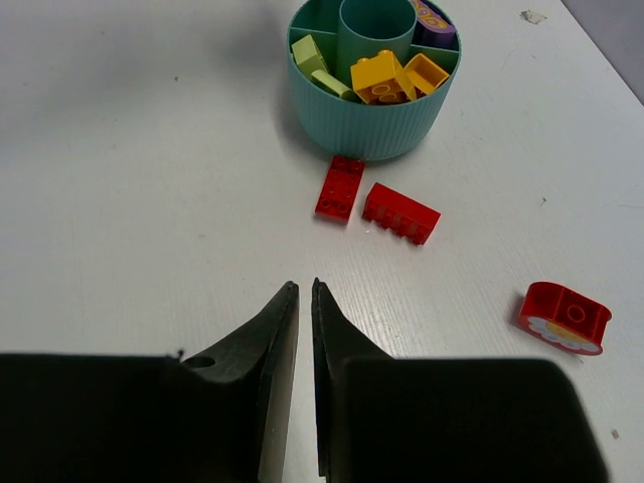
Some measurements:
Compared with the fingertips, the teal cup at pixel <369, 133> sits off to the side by 2 in to the right.
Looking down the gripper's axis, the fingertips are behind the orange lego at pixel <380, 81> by 7 in.
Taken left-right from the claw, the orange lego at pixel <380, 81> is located 2 in to the right.
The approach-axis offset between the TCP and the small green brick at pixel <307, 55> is 10 in.
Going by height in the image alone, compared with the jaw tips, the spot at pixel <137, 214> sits higher.
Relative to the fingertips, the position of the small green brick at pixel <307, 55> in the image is higher.
